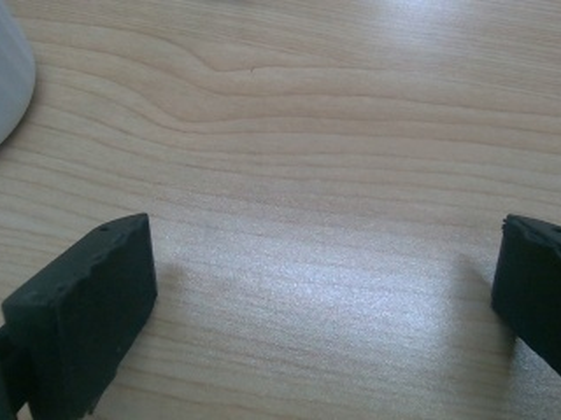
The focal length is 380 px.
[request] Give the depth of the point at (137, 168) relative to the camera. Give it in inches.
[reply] 4.7in.
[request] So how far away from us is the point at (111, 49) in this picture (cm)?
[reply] 14.4cm.
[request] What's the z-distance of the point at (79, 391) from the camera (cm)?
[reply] 6.2cm.
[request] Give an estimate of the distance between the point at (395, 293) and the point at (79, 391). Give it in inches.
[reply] 2.9in.
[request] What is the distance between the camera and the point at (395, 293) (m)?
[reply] 0.102m.
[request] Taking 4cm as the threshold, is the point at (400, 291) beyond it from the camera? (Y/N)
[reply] Y.
